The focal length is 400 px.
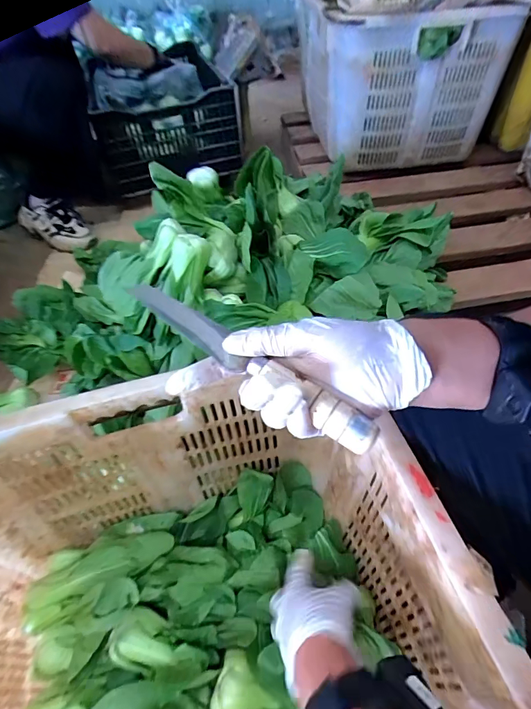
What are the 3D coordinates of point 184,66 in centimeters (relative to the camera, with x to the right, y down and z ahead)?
(-23.4, -83.1, 115.5)

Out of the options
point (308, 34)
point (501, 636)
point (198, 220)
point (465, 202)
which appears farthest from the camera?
point (308, 34)

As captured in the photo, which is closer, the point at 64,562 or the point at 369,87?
the point at 64,562

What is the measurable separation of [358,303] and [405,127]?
0.71 m

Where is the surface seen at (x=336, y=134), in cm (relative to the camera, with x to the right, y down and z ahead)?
(18.6, -57.4, 104.5)

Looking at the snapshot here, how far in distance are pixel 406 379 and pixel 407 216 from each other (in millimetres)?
572

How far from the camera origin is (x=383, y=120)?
1004mm

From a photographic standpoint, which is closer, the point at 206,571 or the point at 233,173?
the point at 206,571

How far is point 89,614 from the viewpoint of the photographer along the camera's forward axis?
1.410ft

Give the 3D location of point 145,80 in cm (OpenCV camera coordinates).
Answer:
(-30.4, -69.6, 101.7)

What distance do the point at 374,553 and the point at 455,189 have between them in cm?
97.1

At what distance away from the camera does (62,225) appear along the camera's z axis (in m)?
1.08

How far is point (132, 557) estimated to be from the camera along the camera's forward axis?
1.631 feet

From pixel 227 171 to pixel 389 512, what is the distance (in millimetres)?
1043

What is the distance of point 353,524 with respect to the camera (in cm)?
49.5

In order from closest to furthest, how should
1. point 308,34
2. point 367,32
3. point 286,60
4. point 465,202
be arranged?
point 367,32
point 465,202
point 308,34
point 286,60

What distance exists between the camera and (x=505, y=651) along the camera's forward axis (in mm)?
256

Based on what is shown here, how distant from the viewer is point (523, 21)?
0.88m

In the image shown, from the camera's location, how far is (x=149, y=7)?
5.798ft

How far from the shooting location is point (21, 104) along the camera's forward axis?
3.178ft

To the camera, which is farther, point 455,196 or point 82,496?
point 455,196

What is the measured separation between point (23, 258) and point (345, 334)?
1.15 m

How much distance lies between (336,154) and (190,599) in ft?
3.64
